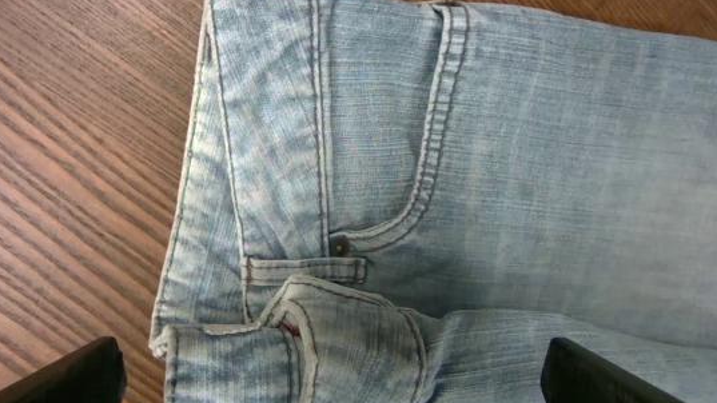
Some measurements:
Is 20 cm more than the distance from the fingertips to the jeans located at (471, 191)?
yes

